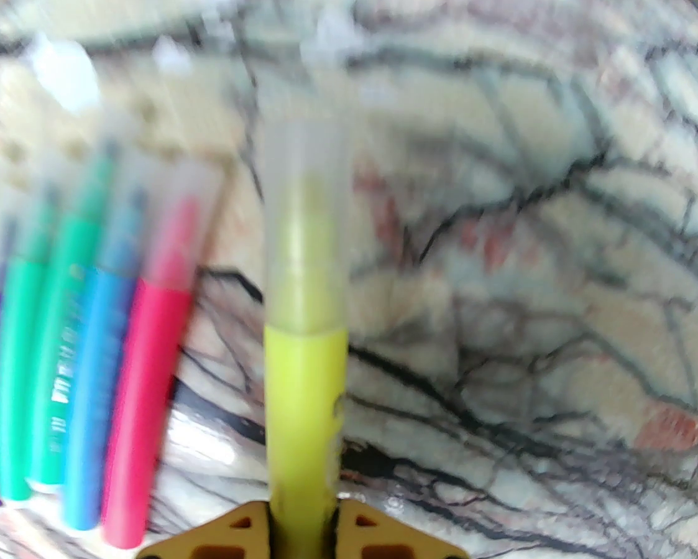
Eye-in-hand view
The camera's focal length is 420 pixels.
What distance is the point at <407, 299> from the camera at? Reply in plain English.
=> It's roughly 12.2 centimeters from the lens.
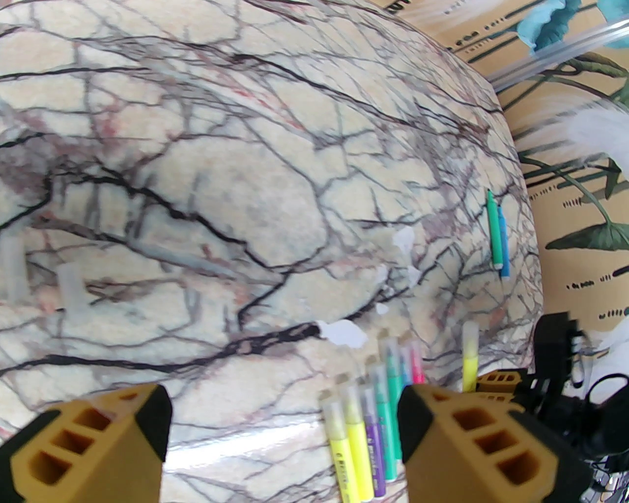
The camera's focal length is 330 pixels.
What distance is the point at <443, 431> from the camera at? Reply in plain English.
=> It's roughly 6.2 centimeters from the lens.
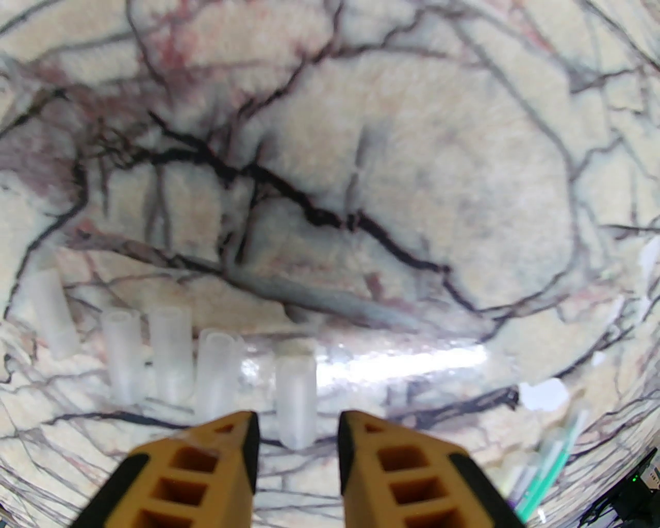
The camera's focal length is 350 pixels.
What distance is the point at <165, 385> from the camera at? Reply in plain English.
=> It's roughly 12.3 centimeters from the lens.
